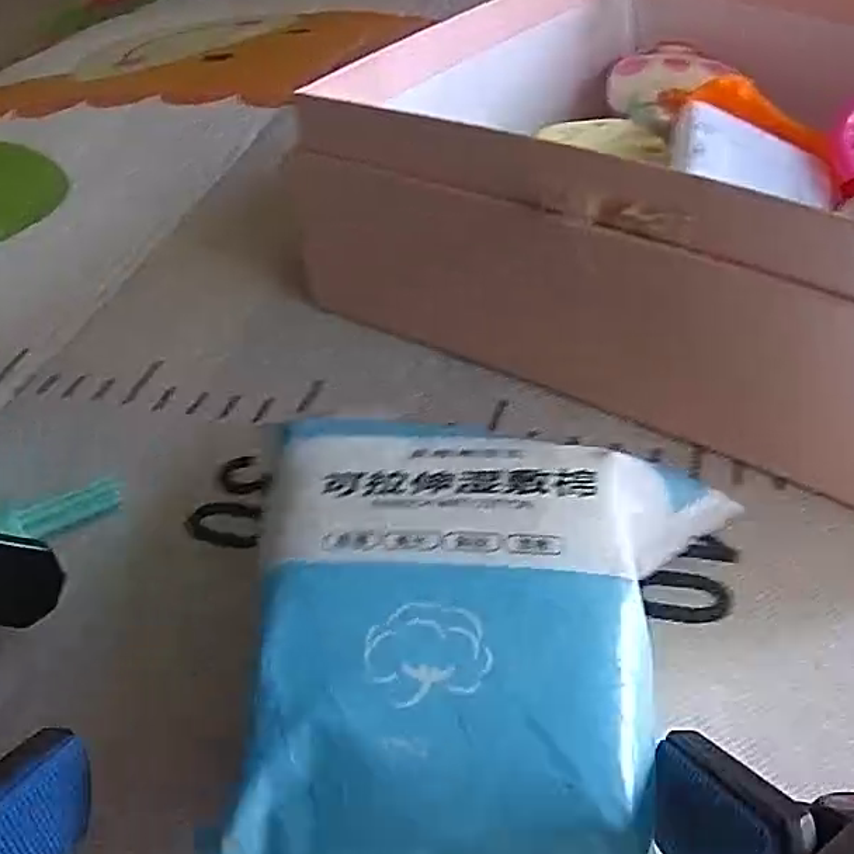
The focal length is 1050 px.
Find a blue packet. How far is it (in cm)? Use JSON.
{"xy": [448, 811], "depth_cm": 12.7}
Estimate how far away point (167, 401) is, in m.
0.288
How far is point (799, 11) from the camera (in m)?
0.329
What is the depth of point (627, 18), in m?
0.380
